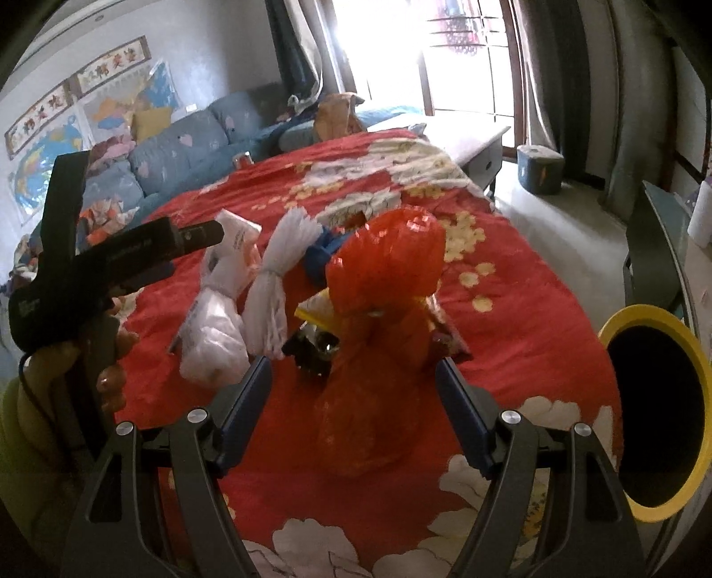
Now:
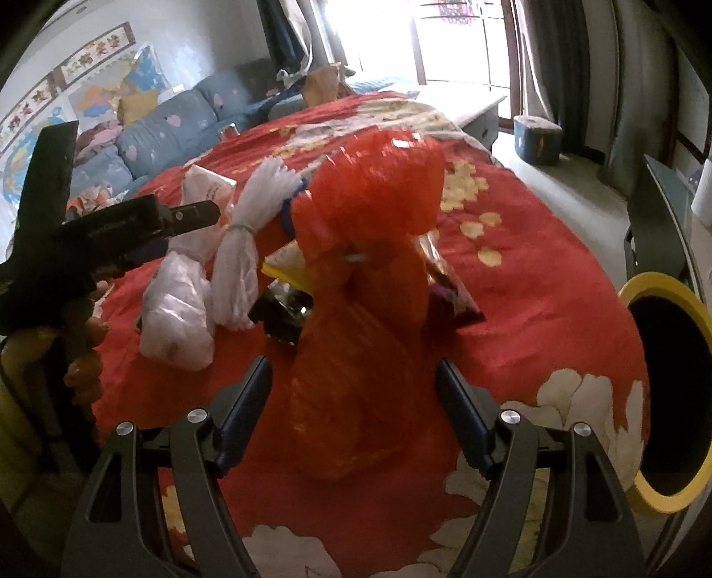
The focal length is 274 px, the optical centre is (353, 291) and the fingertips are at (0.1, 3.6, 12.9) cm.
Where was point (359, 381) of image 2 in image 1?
[375, 405]
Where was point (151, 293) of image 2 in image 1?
[192, 325]
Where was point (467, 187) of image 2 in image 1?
[467, 238]
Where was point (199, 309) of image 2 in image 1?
[239, 341]
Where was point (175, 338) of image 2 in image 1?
[219, 365]
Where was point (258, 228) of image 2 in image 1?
[285, 272]
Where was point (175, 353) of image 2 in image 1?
[217, 377]
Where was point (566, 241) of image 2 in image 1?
[550, 286]
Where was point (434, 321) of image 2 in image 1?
[433, 360]
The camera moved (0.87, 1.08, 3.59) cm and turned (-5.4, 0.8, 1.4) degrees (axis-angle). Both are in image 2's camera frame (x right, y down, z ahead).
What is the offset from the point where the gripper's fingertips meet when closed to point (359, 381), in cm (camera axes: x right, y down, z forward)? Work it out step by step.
Match in image 1: (375, 405)
Lens distortion: too large to triangulate
Depth ~ 9.8 cm
Right of the camera = (x - centre x) * depth / focal length = (359 - 353) * 9.8 / 274 = 0.2 cm
Down from the camera = (y - centre y) * depth / focal length = (381 - 291) * 9.8 / 274 = 3.2 cm
From the fingertips = (right, down, depth) - fingertips = (0.2, 3.2, 9.8) - (0.1, 3.6, 12.9) = (0.1, -0.4, -3.1) cm
If I closed now, would that point be between the fingertips? maybe
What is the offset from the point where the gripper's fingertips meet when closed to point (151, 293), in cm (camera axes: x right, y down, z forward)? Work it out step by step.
Match in image 1: (192, 325)
Lens distortion: too large to triangulate
Depth ~ 13.3 cm
Right of the camera ~ -12.3 cm
Down from the camera ~ 0.1 cm
From the fingertips = (right, down, depth) - fingertips = (-12.3, 0.1, 13.3) - (0.1, 3.6, 12.9) = (-12.4, -3.5, 0.4) cm
If I closed now, would that point be between the fingertips? no
